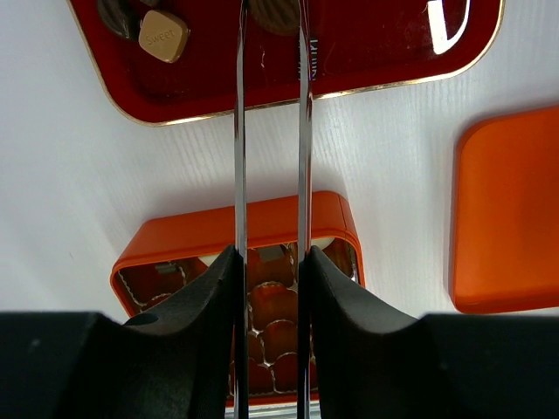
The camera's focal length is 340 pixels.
> Always grabbing the rightmost remaining item in view, which of the tan chocolate @ (x=163, y=36) or the brown chocolate @ (x=275, y=13) gets picked second?
the tan chocolate
> Is the left half of the image free of the tan chocolate @ (x=163, y=36)?
no
